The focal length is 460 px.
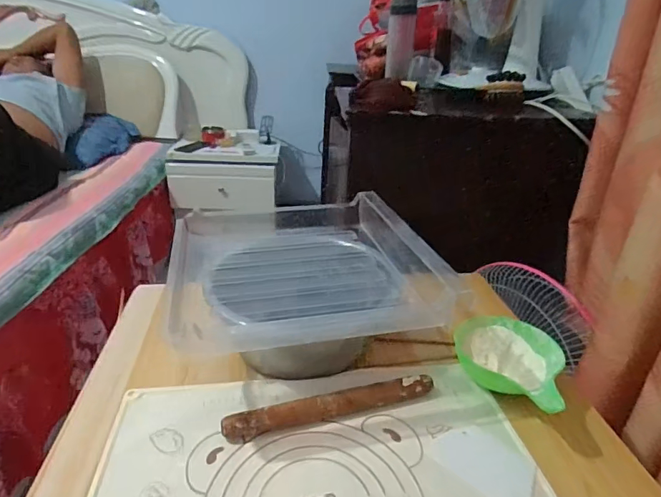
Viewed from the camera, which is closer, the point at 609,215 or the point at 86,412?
the point at 86,412

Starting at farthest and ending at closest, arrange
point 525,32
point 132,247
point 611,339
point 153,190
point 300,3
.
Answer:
1. point 300,3
2. point 153,190
3. point 132,247
4. point 525,32
5. point 611,339

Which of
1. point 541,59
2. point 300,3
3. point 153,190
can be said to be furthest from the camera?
point 300,3

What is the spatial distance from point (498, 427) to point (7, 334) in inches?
38.00

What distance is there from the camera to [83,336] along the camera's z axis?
4.003ft

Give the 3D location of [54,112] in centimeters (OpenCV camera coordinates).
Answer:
(-99.1, -48.9, 163.2)

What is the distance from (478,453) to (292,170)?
1.90 metres

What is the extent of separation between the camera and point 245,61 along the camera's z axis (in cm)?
208.5

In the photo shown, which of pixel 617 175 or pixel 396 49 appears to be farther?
pixel 396 49

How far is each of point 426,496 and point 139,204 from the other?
1528 mm

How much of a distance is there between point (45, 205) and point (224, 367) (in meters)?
1.01

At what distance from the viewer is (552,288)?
0.95m

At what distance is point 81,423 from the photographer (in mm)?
582

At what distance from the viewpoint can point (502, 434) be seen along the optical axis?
0.58 meters

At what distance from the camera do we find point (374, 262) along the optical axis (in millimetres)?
754

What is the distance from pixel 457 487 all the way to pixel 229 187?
5.266 ft

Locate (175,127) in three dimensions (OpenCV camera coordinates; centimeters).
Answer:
(-69.9, -54.7, 205.6)

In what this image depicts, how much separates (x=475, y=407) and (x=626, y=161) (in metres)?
0.54

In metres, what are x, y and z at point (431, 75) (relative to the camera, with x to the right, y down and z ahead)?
(0.280, -0.480, 1.275)

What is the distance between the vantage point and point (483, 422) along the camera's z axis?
1.968ft

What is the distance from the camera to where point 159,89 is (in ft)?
6.48

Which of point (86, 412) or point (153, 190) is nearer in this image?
point (86, 412)

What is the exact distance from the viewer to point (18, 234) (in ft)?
3.93
